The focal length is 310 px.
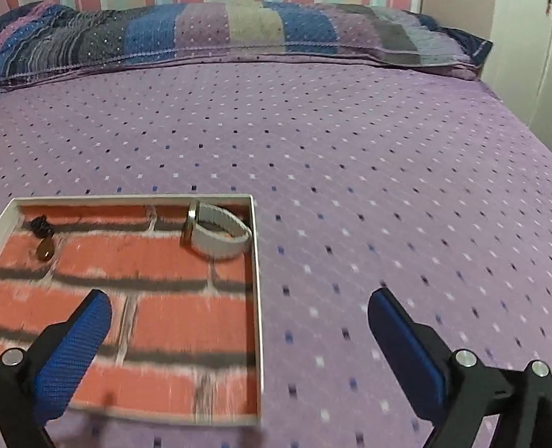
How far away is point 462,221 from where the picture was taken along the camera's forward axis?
393mm

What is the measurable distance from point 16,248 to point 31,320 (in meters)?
0.12

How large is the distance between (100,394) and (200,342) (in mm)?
103

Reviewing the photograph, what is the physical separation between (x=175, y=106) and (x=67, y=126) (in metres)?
0.24

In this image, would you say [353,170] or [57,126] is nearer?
[353,170]

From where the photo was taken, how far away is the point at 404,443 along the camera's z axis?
19.8cm

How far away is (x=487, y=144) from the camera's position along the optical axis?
1.890ft

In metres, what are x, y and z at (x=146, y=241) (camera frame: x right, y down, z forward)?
(-0.145, 0.021, 0.333)

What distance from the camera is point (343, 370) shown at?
0.25 metres

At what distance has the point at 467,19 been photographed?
0.92 metres

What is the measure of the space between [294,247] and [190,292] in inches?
4.85

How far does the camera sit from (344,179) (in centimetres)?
44.0

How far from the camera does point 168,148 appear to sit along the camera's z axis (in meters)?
0.47

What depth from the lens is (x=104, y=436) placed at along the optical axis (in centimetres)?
18.0

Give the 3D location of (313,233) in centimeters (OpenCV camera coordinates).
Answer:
(4.4, 1.1, 36.5)

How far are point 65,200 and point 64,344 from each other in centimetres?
33.2

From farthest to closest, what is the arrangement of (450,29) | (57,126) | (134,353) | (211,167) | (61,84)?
(450,29) > (61,84) > (57,126) > (211,167) > (134,353)

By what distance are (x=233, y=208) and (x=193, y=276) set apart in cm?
9.5

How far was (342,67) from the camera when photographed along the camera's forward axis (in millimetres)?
847

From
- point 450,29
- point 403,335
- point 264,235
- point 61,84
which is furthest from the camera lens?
point 450,29

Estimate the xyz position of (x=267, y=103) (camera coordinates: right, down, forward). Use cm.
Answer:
(-1.4, -24.8, 61.3)

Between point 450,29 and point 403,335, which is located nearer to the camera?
point 403,335

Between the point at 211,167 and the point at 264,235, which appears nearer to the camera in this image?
the point at 264,235
